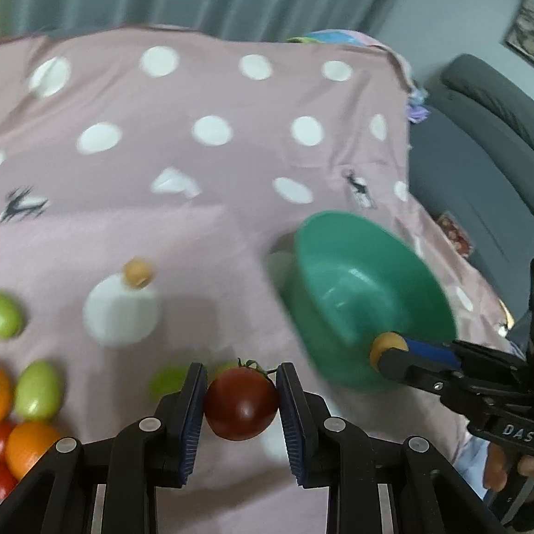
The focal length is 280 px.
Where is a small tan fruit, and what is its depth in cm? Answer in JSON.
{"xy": [137, 273], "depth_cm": 24.2}
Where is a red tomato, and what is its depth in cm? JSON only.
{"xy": [241, 409], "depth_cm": 10.1}
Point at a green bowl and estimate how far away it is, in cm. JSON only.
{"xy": [342, 278], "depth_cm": 34.3}
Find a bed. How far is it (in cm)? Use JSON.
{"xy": [134, 176], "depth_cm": 33.9}
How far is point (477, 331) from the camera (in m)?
0.450
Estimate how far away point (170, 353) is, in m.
0.227
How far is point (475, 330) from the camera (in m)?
0.447
